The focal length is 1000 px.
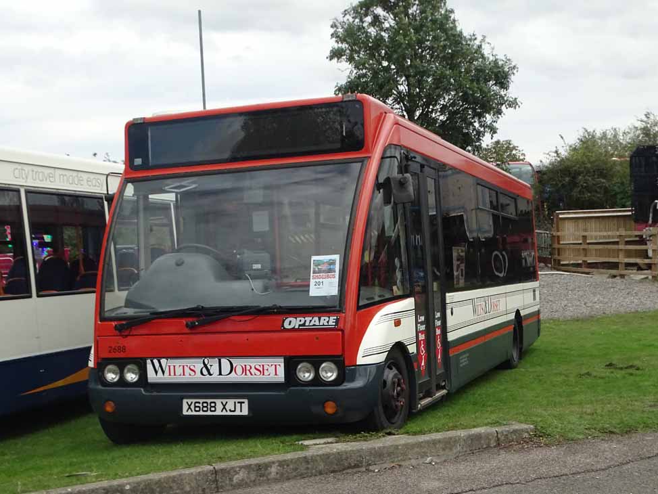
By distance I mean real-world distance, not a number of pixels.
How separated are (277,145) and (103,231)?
4.15 metres

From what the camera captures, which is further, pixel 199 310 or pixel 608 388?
pixel 608 388

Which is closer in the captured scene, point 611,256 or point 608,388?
point 608,388

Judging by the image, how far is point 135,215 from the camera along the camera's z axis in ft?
27.5

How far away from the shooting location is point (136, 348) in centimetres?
799

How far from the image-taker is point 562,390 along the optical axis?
1090 cm

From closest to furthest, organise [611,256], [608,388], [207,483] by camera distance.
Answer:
[207,483]
[608,388]
[611,256]

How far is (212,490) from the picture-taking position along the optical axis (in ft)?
21.4

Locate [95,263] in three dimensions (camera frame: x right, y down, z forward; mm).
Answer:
(-2677, 190, 11470)

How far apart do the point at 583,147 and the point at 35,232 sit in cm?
4862

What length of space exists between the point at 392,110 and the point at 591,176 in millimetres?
43961

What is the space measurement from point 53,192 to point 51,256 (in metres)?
0.74

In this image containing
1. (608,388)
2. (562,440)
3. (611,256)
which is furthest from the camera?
(611,256)

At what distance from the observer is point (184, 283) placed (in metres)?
7.95

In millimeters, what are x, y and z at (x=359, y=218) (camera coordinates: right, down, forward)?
(236, -218, 7790)

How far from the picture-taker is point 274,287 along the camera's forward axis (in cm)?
779

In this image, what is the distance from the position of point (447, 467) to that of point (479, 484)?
0.61 m

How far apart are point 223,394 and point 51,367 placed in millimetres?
3293

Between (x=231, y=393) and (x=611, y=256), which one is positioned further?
(x=611, y=256)

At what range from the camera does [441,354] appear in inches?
389

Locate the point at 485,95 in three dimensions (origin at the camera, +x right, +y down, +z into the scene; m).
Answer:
(5.65, -5.46, 36.11)

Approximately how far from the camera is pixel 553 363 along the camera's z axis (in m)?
14.1

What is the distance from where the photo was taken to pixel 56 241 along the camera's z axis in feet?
35.5
